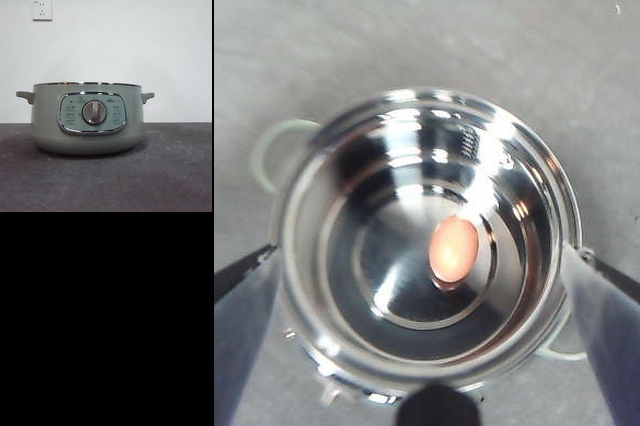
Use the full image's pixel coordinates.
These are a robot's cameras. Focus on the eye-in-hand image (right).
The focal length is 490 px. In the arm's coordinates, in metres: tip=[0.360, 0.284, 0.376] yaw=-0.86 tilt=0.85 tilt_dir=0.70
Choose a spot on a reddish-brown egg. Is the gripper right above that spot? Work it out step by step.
Reddish-brown egg: at (455, 249)
Where the gripper would land: (419, 365)
Offset right in the image ≈ 0.026 m
Offset up in the image ≈ 0.084 m
Image right, in the arm's axes = (cos(yaw), sin(yaw)) = (cos(-0.86), sin(-0.86)) = (0.652, -0.758)
Image up, in the arm's axes = (-sin(yaw), cos(yaw)) = (0.758, 0.652)
Move = offset right * image right + offset up * image up = 0.026 * (0.652, -0.758) + 0.084 * (0.758, 0.652) = (0.081, 0.035) m
Target = tip + move = (0.360, 0.284) + (0.081, 0.035) = (0.441, 0.319) m
Distance to move = sqrt(0.081^2 + 0.035^2) = 0.088 m
Lined up (within 0.02 m)? 0.088 >= 0.02, so no
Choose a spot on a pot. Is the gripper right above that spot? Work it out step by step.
Pot: at (308, 263)
Where the gripper would land: (419, 365)
Offset right in the image ≈ -0.087 m
Offset up in the image ≈ 0.066 m
Image right, in the arm's axes = (cos(yaw), sin(yaw)) = (cos(-0.86), sin(-0.86)) = (0.652, -0.758)
Image up, in the arm's axes = (-sin(yaw), cos(yaw)) = (0.758, 0.652)
Move = offset right * image right + offset up * image up = -0.087 * (0.652, -0.758) + 0.066 * (0.758, 0.652) = (-0.007, 0.109) m
Target = tip + move = (0.360, 0.284) + (-0.007, 0.109) = (0.353, 0.393) m
Distance to move = sqrt((-0.007)^2 + 0.109^2) = 0.109 m
Lined up (within 0.02 m)? 0.109 >= 0.02, so no
